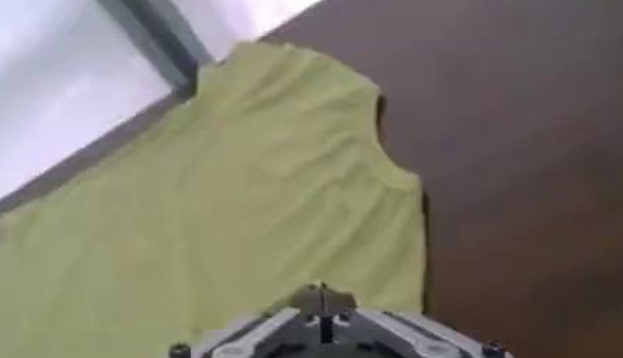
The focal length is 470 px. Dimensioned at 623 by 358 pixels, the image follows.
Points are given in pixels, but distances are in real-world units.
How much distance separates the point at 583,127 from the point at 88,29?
710mm

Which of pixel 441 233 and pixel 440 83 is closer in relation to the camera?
pixel 441 233

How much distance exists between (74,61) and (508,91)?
672 millimetres

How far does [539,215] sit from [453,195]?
0.07 meters

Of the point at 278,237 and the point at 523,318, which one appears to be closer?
the point at 523,318

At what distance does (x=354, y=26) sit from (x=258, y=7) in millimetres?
209

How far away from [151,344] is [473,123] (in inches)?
12.91

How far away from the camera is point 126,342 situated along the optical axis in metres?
0.40

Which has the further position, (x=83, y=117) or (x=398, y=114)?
(x=83, y=117)

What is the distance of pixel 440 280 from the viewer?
0.31 metres

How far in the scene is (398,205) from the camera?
366mm

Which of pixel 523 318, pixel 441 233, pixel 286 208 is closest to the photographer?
pixel 523 318

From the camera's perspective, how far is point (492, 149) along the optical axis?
0.37 metres

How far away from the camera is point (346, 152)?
0.43 m

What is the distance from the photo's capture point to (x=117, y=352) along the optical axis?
399 mm

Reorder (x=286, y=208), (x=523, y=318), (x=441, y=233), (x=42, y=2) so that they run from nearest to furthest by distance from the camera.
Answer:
(x=523, y=318) → (x=441, y=233) → (x=286, y=208) → (x=42, y=2)

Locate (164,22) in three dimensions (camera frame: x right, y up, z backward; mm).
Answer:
(-241, 255, -763)

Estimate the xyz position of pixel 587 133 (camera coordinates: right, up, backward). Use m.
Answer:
(0.196, 0.032, -0.338)

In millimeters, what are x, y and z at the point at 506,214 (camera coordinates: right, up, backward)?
(132, -24, -321)

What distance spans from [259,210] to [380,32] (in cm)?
29.8

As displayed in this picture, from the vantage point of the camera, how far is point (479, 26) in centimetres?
50.1

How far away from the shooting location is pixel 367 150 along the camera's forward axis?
421 millimetres

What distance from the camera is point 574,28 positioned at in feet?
1.39
